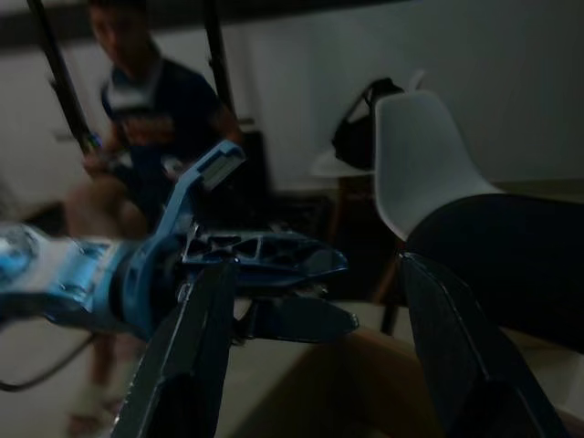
What's the camera's distance to the surface at column 158, row 367? Tell me briefly.
Roughly 6.8 cm.
Along the viewing direction, how far away is the surface at column 185, row 227? Tell me briefly.
Approximately 22.7 cm.
How far is the surface at column 58, row 285 from where the picture was taken? Tell me briefly.
Depth: 21.8 cm.
What's the distance to the surface at column 171, row 247 from the camera position? Answer in a sentence.
That's 21.3 cm.
I'd like the distance from the camera to the surface at column 193, row 198. Answer in a sentence.
The surface at column 193, row 198 sits about 23.8 cm away.
